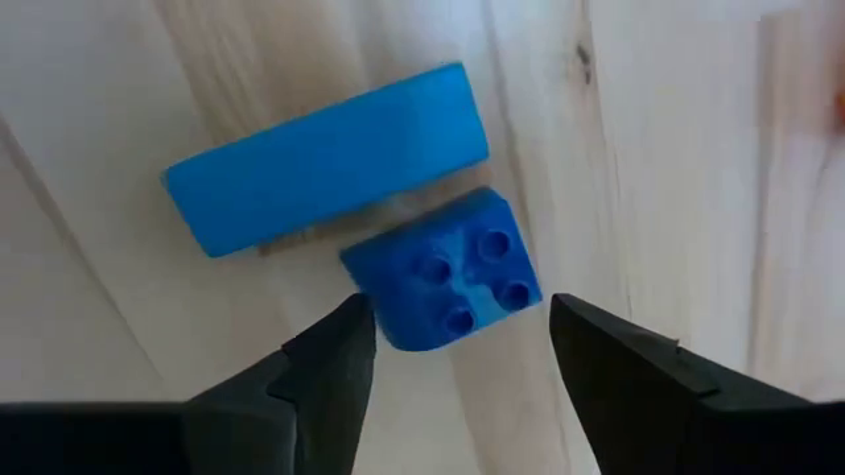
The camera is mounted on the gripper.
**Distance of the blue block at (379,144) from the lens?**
0.101m

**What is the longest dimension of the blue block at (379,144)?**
0.073m

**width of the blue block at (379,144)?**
0.024m

